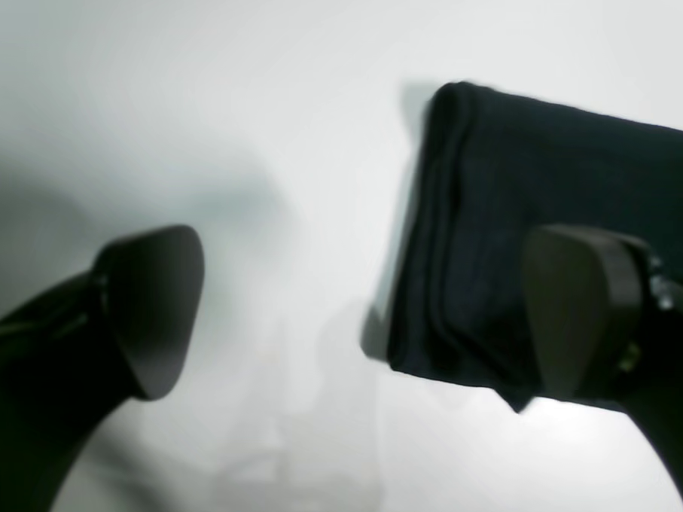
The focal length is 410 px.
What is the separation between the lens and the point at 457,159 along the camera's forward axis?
0.20 meters

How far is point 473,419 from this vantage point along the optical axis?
20.4cm

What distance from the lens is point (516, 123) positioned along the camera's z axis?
0.20 metres

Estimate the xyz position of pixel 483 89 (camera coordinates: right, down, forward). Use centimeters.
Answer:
(7.4, -8.6, 20.7)

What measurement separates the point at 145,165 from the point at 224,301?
0.08 m

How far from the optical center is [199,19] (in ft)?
0.72

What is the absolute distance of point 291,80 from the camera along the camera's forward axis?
0.22m

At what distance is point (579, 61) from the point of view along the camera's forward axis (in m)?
0.22

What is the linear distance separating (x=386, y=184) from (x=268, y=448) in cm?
14.5

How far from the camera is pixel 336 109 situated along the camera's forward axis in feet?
0.71

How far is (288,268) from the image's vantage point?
0.21 m

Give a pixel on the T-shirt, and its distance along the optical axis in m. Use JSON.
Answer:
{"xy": [557, 177], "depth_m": 0.184}

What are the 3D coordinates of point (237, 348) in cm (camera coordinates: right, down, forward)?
(-5.1, 4.5, 20.6)

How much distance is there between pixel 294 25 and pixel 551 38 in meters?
0.14

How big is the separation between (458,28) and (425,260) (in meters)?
0.13
